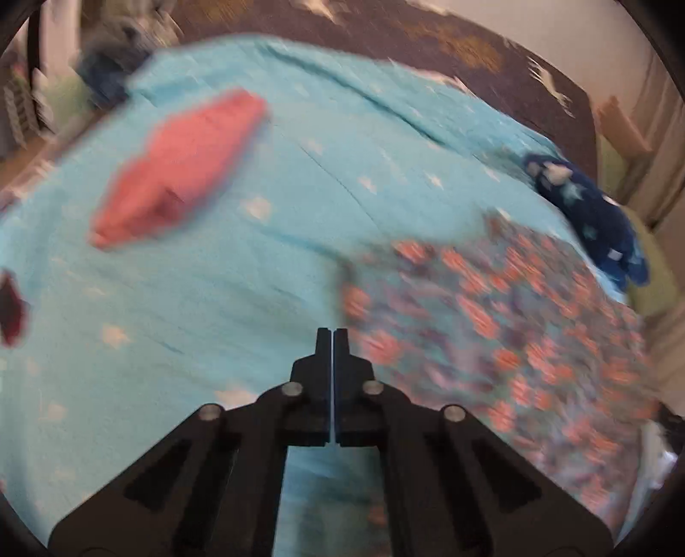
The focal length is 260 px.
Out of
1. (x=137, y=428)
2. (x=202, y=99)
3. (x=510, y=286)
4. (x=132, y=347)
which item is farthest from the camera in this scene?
(x=202, y=99)

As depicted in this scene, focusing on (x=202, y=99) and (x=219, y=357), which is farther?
(x=202, y=99)

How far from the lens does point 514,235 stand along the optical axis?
0.22 m

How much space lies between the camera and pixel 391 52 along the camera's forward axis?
0.60 meters

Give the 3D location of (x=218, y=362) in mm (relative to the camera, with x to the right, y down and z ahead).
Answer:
(-58, 48, 122)

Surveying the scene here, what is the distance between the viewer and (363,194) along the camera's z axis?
22.0 centimetres

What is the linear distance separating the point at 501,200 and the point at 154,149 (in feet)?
1.55

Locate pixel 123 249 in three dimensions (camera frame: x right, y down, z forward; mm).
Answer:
(-203, -20, 198)

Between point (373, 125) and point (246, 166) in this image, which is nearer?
point (246, 166)

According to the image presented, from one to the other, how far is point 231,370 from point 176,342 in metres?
0.04

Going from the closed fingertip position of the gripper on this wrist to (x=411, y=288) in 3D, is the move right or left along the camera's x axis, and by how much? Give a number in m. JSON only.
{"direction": "right", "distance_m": 0.047}

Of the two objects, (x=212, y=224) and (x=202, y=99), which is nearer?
(x=212, y=224)

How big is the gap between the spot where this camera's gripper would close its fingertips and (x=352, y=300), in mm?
26

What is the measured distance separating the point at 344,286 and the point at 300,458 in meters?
0.10

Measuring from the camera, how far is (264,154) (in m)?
0.26

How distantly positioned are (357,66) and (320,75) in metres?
0.11

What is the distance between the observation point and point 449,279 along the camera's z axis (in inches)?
6.42

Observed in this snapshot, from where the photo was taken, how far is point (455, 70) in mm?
597

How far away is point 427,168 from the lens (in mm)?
277

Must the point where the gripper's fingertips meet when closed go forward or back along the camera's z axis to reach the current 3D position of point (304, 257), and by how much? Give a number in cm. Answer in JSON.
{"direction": "forward", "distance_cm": 3.9}

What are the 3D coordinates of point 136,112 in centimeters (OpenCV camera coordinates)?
(-49.4, -40.1, 43.8)

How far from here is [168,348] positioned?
0.408ft

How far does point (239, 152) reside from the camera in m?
0.26

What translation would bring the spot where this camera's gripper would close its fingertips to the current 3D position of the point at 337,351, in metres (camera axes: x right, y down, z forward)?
(0.003, -0.002, -0.029)

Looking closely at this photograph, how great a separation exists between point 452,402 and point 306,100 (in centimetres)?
58.8

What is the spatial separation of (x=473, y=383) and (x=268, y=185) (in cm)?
21.6

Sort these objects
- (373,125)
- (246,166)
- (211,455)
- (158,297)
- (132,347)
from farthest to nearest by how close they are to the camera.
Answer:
(373,125)
(246,166)
(158,297)
(132,347)
(211,455)
